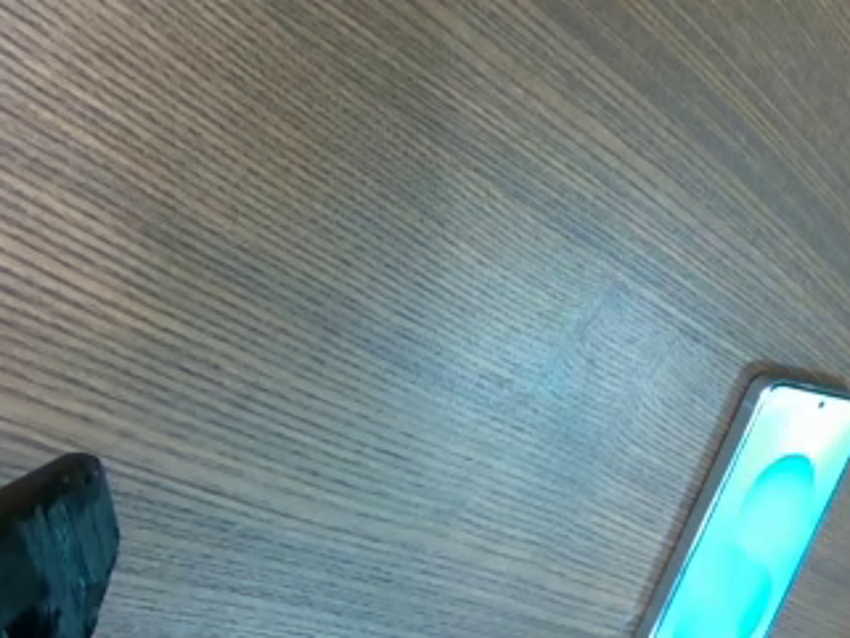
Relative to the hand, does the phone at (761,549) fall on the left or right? With respect to the fingers, the phone at (761,549) is located on the right.
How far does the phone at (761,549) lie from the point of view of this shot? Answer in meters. The z-distance from the camera to the phone at (761,549) is 0.320 meters.
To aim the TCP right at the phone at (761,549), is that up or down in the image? From the wrist cam's viewpoint, getting the tool on the phone at (761,549) means going down.
